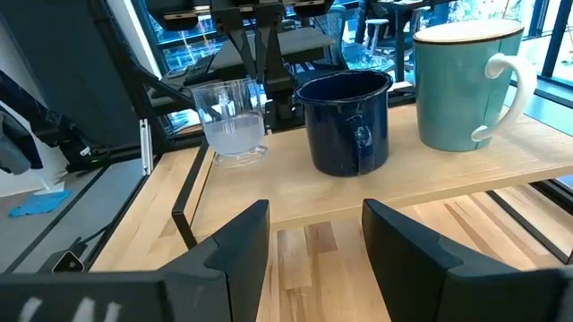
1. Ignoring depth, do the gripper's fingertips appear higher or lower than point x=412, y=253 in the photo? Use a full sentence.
In the photo, the gripper's fingertips appear higher than point x=412, y=253.
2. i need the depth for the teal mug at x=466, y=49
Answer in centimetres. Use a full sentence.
From where the picture was taken, the teal mug at x=466, y=49 is about 25.4 cm away.
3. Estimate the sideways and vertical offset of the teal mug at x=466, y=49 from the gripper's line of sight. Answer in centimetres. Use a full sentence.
To point right at the teal mug at x=466, y=49, I need to shift 14.4 cm right and 5.9 cm up.
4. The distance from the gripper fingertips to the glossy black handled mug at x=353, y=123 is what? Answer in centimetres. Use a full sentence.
The gap between the jaw tips and the glossy black handled mug at x=353, y=123 is about 17.9 cm.
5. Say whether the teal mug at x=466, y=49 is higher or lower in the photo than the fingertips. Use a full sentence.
The teal mug at x=466, y=49 is higher in the photo.
